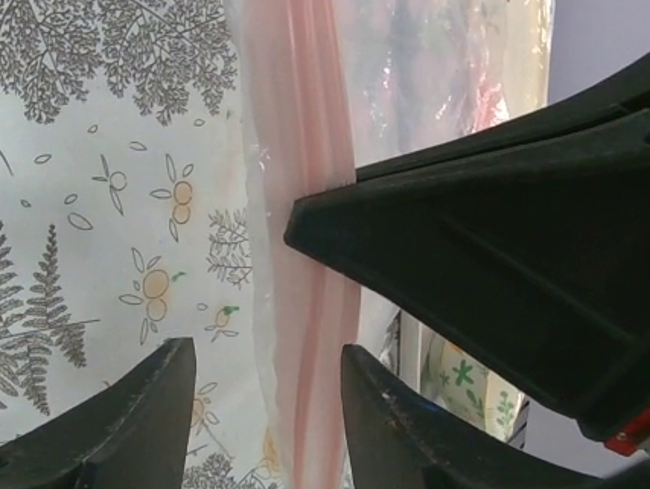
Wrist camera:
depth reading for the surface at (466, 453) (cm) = 8
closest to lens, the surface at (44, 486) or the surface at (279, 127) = surface at (44, 486)
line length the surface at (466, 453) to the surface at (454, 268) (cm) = 6
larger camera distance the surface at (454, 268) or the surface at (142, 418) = surface at (454, 268)
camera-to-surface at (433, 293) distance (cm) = 14
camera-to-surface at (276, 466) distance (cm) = 30
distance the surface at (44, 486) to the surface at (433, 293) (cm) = 10
